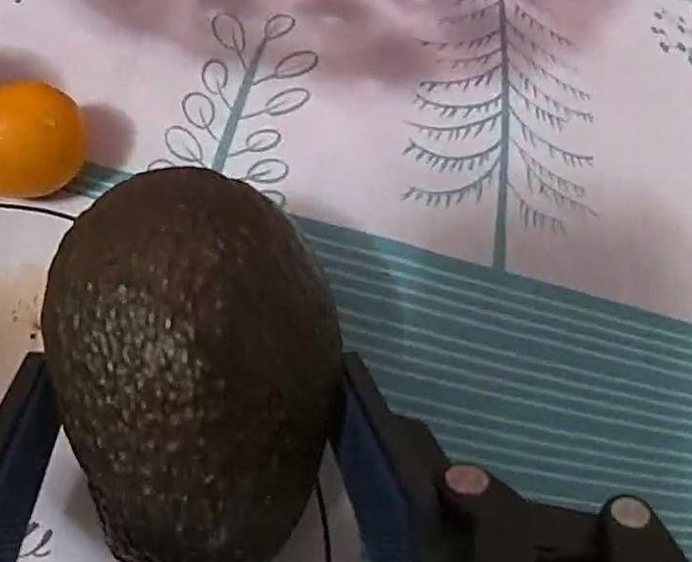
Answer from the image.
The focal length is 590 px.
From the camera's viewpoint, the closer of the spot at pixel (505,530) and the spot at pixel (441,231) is the spot at pixel (505,530).
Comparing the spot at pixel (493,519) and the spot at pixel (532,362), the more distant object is the spot at pixel (532,362).
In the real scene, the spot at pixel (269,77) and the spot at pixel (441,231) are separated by 69 mm, point to point.
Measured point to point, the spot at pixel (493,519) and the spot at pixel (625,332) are 100 mm apart.
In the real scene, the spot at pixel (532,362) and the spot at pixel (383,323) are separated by 42 mm, point to point.
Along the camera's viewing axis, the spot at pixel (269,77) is 169 mm out.
